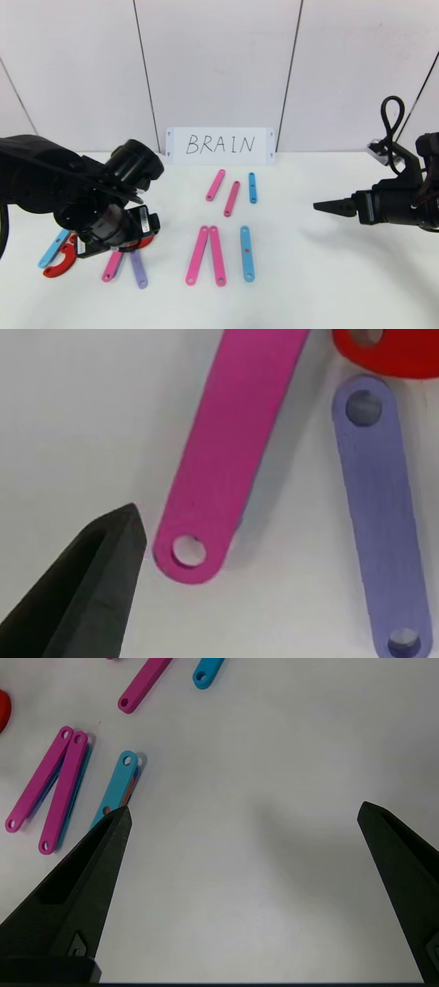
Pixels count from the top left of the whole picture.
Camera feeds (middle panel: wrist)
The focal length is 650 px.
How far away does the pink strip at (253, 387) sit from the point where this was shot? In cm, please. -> 17.4 centimeters or so.
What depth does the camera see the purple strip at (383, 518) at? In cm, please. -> I'd say 18.1 centimeters.
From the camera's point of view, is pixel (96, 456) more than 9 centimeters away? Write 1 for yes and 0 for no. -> 1
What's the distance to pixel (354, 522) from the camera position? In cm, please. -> About 18.3 centimeters.
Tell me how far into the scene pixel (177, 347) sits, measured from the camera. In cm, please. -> 18.6 centimeters.
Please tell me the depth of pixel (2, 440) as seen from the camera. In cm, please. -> It's about 19.9 centimeters away.
